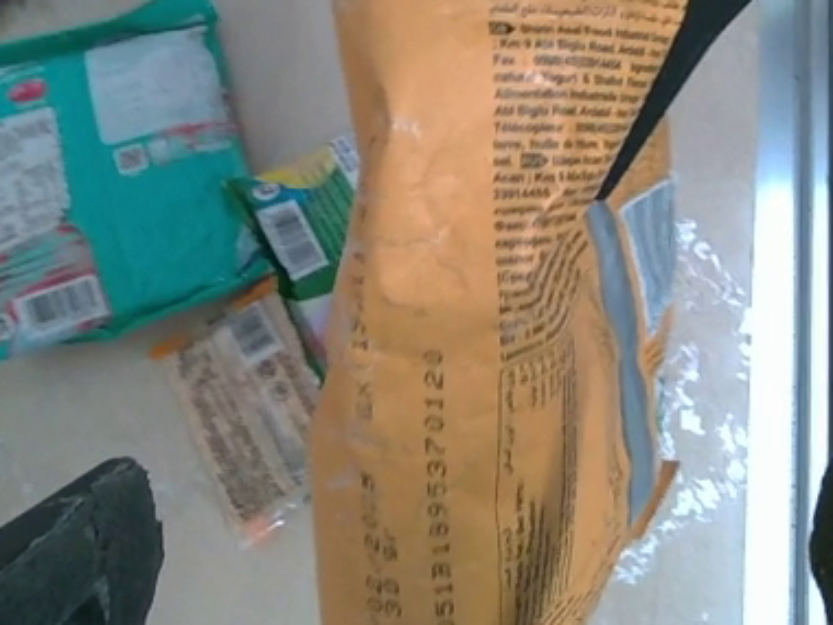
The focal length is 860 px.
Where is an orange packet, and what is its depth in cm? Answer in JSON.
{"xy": [481, 316], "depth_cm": 11.2}
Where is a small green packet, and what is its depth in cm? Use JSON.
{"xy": [299, 240], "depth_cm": 36.8}
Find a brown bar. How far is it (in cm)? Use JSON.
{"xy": [244, 404], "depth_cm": 36.9}
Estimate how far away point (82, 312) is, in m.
0.363
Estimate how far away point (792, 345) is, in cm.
40.0
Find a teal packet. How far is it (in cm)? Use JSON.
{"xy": [86, 196], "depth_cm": 37.0}
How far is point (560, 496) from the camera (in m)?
0.127
